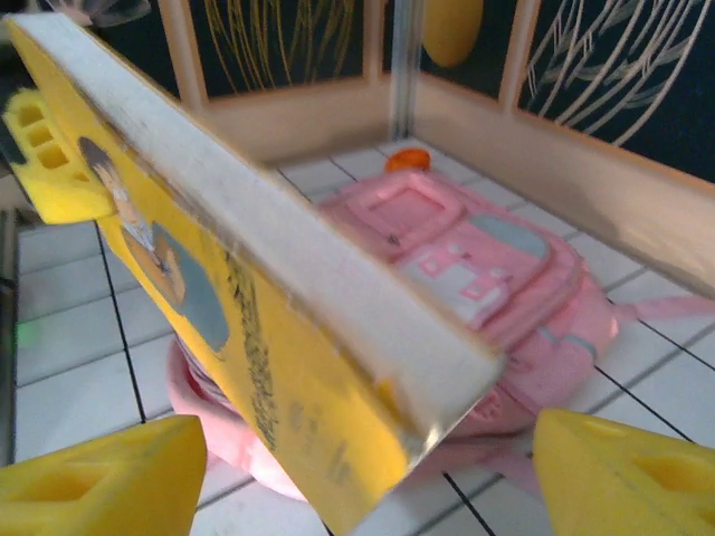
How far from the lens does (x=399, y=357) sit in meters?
0.096

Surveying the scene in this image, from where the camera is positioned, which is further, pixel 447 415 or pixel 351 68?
pixel 351 68

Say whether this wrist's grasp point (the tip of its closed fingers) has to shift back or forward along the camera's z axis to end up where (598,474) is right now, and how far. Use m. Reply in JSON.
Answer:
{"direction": "back", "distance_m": 0.024}

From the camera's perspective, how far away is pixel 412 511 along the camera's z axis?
0.331m

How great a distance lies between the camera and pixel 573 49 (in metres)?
0.601

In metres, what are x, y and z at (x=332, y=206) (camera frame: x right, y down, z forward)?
(-0.032, -0.086, 0.573)

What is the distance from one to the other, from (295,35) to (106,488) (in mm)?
826

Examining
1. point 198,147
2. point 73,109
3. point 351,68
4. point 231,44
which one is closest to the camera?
point 198,147

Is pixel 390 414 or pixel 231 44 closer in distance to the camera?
pixel 390 414

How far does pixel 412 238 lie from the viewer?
0.516 meters

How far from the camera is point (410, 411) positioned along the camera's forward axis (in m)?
0.092

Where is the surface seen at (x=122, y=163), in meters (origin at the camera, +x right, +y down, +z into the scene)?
(-0.080, -0.037, 0.149)

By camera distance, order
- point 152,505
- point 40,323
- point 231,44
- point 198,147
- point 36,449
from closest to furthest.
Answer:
point 152,505 → point 198,147 → point 36,449 → point 40,323 → point 231,44

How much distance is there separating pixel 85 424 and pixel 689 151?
70.6 cm

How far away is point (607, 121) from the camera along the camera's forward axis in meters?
0.591

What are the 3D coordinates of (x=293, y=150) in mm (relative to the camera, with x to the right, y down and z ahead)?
(-126, -242, 870)

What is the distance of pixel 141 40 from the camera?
648 millimetres

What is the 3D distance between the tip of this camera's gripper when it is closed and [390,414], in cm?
0.7

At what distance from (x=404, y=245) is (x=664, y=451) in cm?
44.2

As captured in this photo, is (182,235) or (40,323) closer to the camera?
(182,235)

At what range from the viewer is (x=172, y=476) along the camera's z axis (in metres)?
0.080

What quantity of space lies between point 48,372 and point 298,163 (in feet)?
1.696

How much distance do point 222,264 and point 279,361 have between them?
3.2 cm

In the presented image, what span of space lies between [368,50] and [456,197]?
44.0cm

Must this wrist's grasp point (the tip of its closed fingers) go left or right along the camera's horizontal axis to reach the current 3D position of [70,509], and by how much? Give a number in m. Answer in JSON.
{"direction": "left", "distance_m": 0.041}

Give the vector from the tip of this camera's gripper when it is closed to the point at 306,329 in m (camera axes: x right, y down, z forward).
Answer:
(-0.014, -0.021, 0.011)

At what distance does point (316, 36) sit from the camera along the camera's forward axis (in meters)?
0.778
